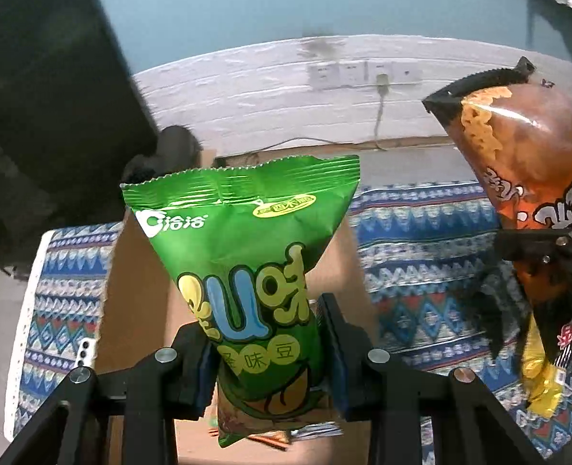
What distance is the open cardboard box seen at (138, 284) from the camera at, in millimeters? Leave out the unit.
=> 286
Is the spot at pixel (431, 253) located more distant from the camera compared to the spot at pixel (317, 452)? (Y/N)
=> Y
Let me know the depth of the spot at pixel (282, 133). [millimeters] Leave out the unit.
=> 921
